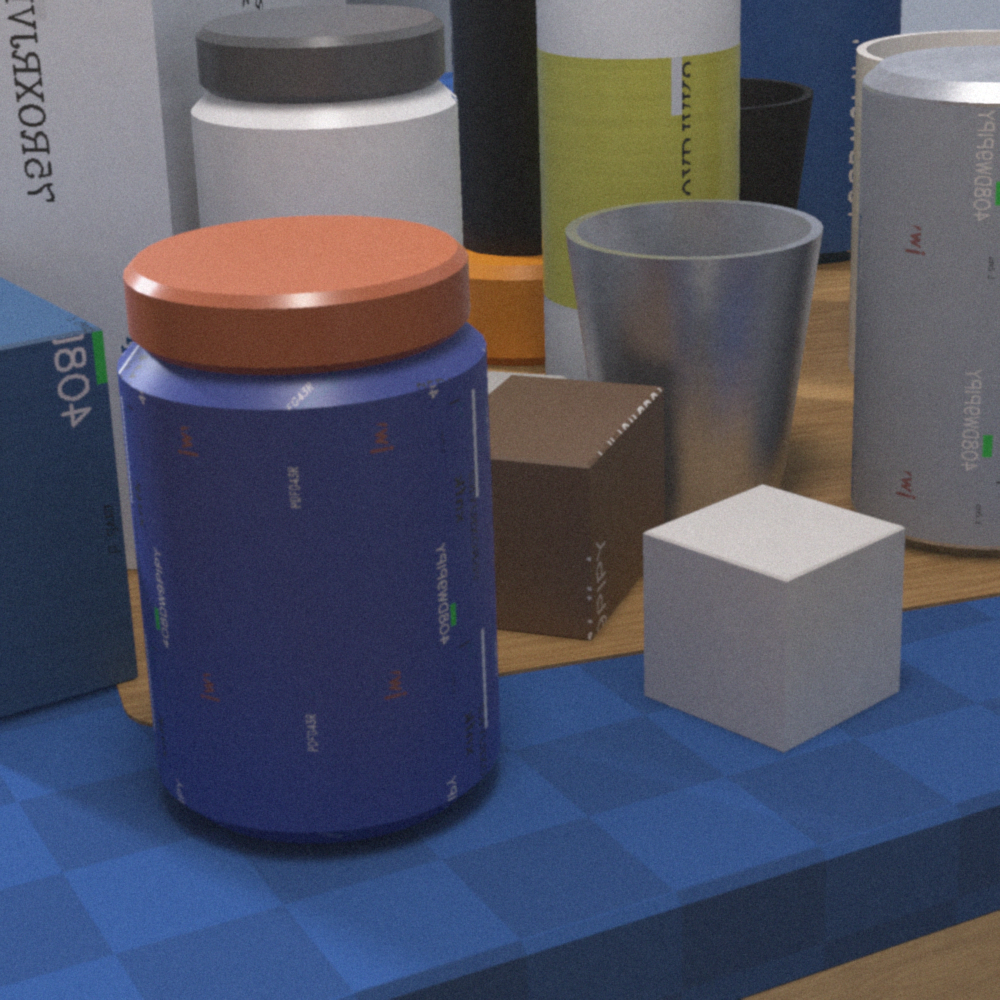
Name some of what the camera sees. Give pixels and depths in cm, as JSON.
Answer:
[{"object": "cup", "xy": [701, 330], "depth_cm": 53.9}, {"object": "jar", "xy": [312, 523], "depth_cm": 38.6}]

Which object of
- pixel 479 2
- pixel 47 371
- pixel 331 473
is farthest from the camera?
pixel 479 2

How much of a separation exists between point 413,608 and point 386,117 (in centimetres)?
13.8

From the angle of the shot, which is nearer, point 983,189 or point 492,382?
point 983,189

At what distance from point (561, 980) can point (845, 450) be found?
272 millimetres

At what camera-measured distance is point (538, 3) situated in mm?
613

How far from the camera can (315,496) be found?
38.5 cm

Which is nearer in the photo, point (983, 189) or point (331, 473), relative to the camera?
point (331, 473)

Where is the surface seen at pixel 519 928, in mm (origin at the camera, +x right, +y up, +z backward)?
(4, -79, -387)

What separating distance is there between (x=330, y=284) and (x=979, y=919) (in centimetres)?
169.8

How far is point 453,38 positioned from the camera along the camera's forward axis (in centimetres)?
70.3

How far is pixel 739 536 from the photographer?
45.6 cm

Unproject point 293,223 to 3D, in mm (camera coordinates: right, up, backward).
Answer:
(-42, 56, -428)

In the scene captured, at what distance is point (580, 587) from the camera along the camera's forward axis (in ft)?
1.63

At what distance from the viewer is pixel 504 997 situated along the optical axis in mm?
383

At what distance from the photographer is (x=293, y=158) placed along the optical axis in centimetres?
48.2

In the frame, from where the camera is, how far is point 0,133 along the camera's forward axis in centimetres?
51.6

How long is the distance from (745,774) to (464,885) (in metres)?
0.07
